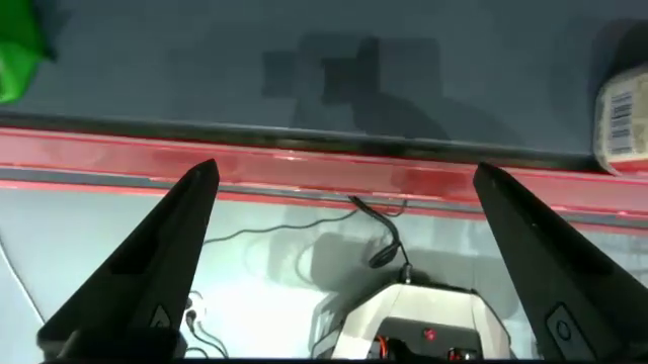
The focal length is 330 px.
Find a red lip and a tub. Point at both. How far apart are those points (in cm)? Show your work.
Red lip: pixel (334, 166), depth ≈ 17.8 cm
Tub: pixel (619, 119), depth ≈ 15.2 cm
Offset across the image ≈ 13.3 cm
Depth offset = 17.8 − 15.2 = 2.6 cm
Straight-line distance = √(offset across the image² + depth offset²) = √(13.3² + 2.6²) = 13.6 cm
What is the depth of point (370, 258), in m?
1.083
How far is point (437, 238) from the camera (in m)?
1.075
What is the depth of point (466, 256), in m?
1.072
